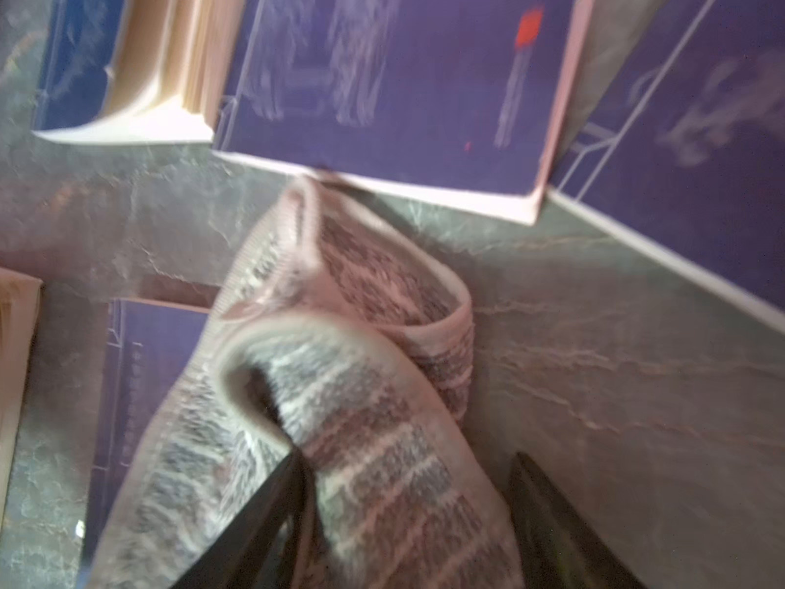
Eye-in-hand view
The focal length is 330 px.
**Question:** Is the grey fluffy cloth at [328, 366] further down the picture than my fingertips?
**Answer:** no

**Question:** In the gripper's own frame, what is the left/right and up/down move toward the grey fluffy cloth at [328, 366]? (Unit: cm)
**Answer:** left by 2.2cm and up by 3.0cm

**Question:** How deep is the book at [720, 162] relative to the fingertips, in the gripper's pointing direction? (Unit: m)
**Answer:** approximately 0.024m

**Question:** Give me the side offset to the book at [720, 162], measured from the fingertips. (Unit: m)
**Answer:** right by 0.077m

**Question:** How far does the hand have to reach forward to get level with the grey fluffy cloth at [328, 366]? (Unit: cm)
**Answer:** approximately 0.9cm

